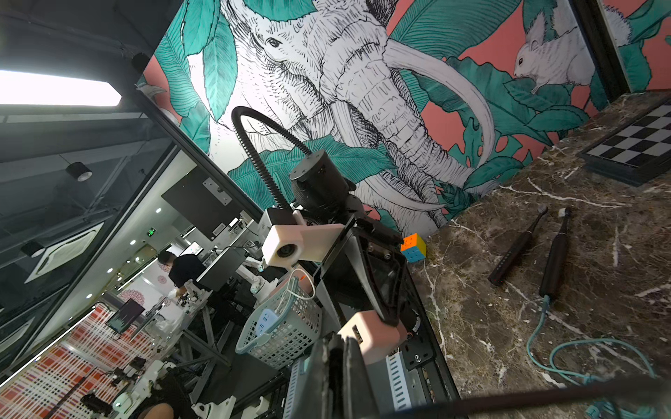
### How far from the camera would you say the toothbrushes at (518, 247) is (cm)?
That's 50.9 centimetres.

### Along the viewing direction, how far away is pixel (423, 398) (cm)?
Roughly 45.2 centimetres.

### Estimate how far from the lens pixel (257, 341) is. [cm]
I'd say 77.0 centimetres.

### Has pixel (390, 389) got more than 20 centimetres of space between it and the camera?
Yes

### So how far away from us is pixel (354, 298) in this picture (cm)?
Its depth is about 26.1 centimetres.

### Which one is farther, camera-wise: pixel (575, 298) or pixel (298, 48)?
Looks like pixel (298, 48).

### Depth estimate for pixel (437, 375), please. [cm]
Close to 46.5 centimetres.

